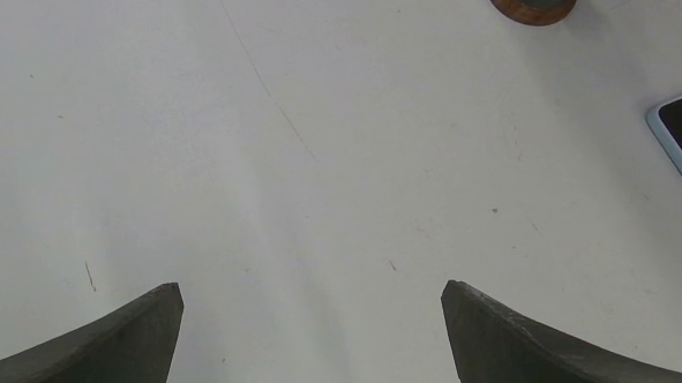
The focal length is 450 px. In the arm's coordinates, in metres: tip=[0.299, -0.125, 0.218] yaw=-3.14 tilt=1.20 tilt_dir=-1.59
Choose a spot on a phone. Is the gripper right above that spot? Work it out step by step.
Phone: at (664, 118)
Where the gripper would land: (301, 349)
Gap right in the picture: about 0.334 m
Gap up in the picture: about 0.208 m
Picture right, in the arm's axes = (cos(yaw), sin(yaw)) = (cos(-3.14), sin(-3.14)) = (-1.000, -0.002)
Picture up, in the arm's axes = (-sin(yaw), cos(yaw)) = (0.002, -1.000)
Move = gap right * picture right + gap up * picture up = 0.334 * (-1.000, -0.002) + 0.208 * (0.002, -1.000) = (-0.334, -0.209) m
Target = tip + move = (0.299, -0.125) + (-0.334, -0.209) = (-0.035, -0.334) m
Length of the move = sqrt((-0.334)^2 + (-0.209)^2) = 0.394 m
Lined up (within 0.02 m)? 0.394 >= 0.02, so no
